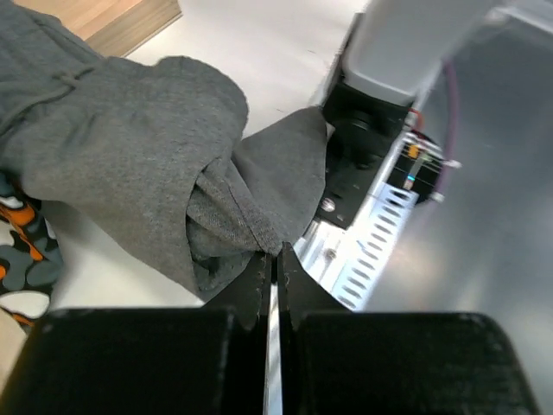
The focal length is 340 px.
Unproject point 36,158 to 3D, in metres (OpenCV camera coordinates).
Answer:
(-0.155, -0.031, 0.217)

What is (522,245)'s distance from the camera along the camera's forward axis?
0.364 meters

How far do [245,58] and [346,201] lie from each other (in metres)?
0.220

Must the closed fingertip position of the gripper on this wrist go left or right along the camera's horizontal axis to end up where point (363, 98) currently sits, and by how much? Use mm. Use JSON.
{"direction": "right", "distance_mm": 65}

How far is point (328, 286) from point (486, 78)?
1.056 feet

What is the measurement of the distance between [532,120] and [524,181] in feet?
0.261

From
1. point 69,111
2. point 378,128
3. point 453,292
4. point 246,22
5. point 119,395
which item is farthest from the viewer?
point 246,22

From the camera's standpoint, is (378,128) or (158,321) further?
(378,128)

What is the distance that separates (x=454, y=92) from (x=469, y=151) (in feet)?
0.251

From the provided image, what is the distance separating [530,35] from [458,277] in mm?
325

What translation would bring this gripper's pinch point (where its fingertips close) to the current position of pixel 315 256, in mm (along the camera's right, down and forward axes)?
(45, 35, 214)

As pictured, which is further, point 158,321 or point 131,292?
point 131,292

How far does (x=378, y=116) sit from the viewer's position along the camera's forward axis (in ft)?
0.830

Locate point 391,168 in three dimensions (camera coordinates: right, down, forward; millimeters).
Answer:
(133, -44, 385)

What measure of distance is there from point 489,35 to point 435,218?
251 millimetres

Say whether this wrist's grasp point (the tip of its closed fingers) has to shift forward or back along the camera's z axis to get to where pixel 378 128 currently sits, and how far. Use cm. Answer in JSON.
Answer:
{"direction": "forward", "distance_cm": 11.8}

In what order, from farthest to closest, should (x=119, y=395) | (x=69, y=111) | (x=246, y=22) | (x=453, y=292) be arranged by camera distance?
(x=246, y=22) > (x=453, y=292) > (x=69, y=111) > (x=119, y=395)

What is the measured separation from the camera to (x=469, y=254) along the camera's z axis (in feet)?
1.195

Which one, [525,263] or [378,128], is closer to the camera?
[378,128]

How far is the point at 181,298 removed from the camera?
0.362m

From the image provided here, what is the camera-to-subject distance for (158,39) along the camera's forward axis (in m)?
0.430

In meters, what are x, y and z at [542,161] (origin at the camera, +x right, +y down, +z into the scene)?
(0.309, -0.052, 0.384)

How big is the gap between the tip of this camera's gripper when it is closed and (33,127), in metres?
0.191

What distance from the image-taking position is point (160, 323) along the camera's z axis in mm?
33

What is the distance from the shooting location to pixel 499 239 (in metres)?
0.366

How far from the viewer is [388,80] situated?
0.217 m

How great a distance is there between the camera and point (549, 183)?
1.240ft
